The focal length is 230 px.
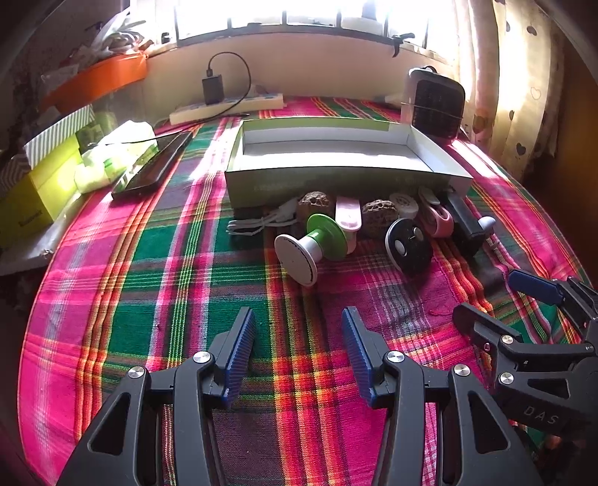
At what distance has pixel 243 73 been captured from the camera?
44.3 centimetres

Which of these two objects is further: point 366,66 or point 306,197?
point 366,66

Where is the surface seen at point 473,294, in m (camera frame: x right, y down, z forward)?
(0.130, 0.030, 0.134)

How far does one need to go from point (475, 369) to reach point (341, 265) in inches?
4.64

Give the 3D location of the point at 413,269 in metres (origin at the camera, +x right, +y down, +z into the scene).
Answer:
(0.075, 0.010, 0.137)

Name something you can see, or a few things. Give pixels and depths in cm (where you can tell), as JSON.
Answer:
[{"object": "pink strip", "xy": [348, 217], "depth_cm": 15.1}, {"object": "coiled white cable", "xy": [258, 224]}, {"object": "green-and-white spool", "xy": [314, 243], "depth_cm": 13.2}]

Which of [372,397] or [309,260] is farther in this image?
[309,260]

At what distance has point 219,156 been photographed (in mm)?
262

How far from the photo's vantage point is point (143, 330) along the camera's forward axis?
0.117 metres

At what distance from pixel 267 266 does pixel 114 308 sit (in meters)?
0.121

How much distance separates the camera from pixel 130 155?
0.253 metres

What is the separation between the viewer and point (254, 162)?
242 mm

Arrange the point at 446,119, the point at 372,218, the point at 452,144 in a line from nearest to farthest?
the point at 372,218 → the point at 446,119 → the point at 452,144

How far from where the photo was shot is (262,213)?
0.612 ft

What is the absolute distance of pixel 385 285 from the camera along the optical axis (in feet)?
0.468

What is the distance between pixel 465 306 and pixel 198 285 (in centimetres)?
17.1

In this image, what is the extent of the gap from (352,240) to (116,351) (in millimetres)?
175

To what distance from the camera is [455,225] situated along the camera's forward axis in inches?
6.40
